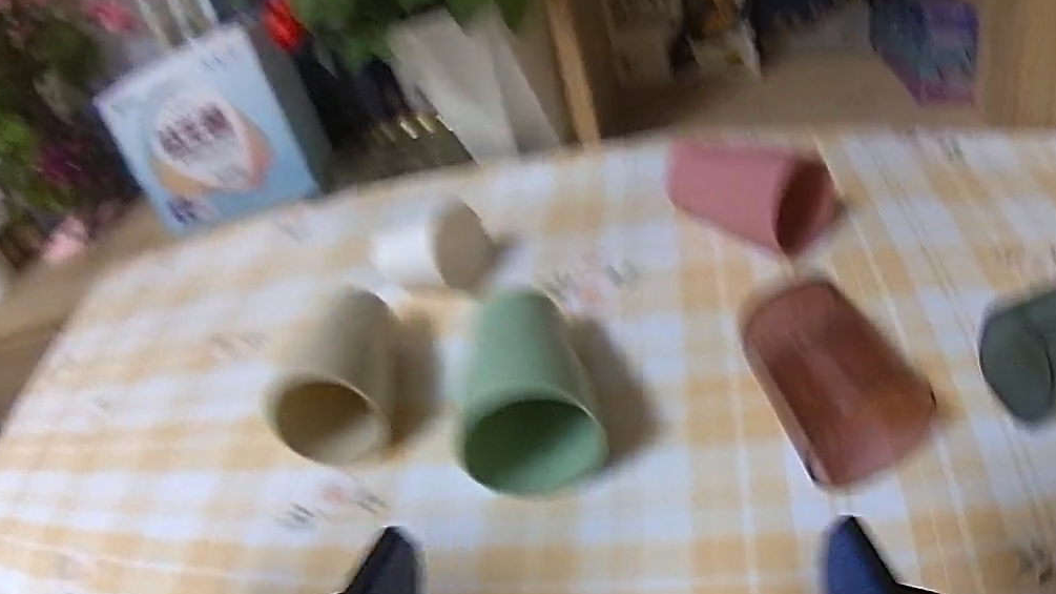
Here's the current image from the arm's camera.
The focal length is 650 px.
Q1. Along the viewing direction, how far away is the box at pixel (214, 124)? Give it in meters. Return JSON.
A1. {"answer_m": 0.636}

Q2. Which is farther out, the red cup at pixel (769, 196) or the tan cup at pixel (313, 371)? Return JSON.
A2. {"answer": "red cup"}

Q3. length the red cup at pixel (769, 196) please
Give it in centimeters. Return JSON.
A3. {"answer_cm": 12.3}

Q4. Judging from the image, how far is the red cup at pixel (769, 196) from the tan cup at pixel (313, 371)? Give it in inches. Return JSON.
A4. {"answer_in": 11.3}

